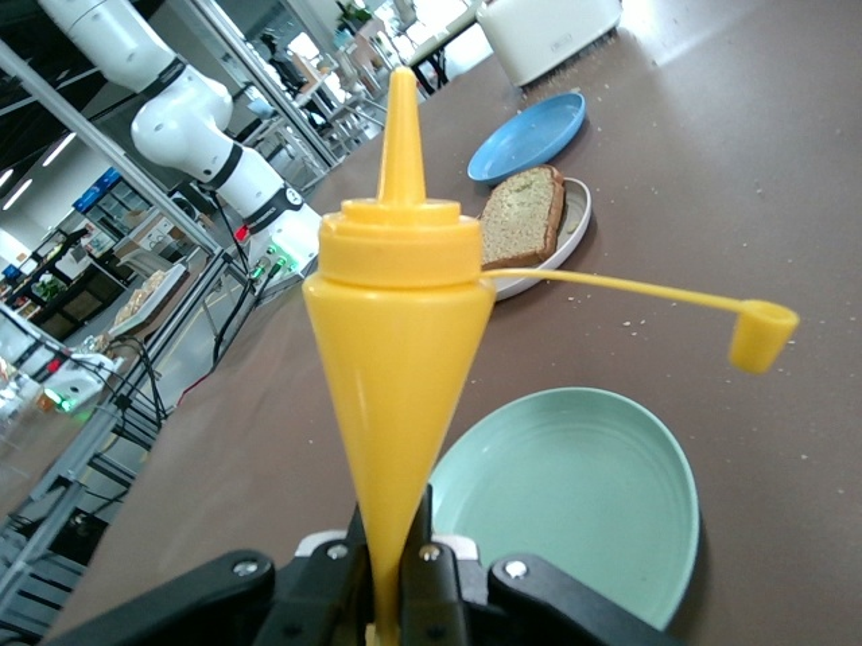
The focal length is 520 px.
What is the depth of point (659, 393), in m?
0.360
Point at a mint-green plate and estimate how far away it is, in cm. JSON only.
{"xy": [573, 477], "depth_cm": 34.9}
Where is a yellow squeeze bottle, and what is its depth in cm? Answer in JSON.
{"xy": [399, 302], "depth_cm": 10.5}
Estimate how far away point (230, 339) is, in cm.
103.8
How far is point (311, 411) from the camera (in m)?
0.644
